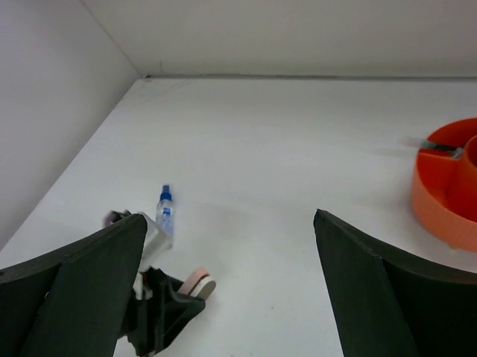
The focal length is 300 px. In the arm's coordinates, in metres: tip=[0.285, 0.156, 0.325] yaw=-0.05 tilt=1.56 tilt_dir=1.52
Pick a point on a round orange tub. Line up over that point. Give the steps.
Round orange tub: at (444, 181)
Going straight down, the gripper lands at: (316, 335)
Offset right in the picture ≈ 0.188 m
Offset up in the picture ≈ 0.141 m
Picture right, in the arm's axes = (cos(yaw), sin(yaw)) = (cos(-0.05), sin(-0.05)) = (0.999, -0.050)
Picture up, in the arm's axes = (-sin(yaw), cos(yaw)) = (0.050, 0.999)
Move = offset right × picture right + offset up × picture up = 0.188 × (0.999, -0.050) + 0.141 × (0.050, 0.999) = (0.195, 0.131) m
New position = tip + move = (0.285, 0.156) + (0.195, 0.131) = (0.480, 0.287) m
Distance to move = √(0.195² + 0.131²) = 0.235 m
Lined up before the move (within 0.02 m)? 0.235 ≥ 0.02, so no
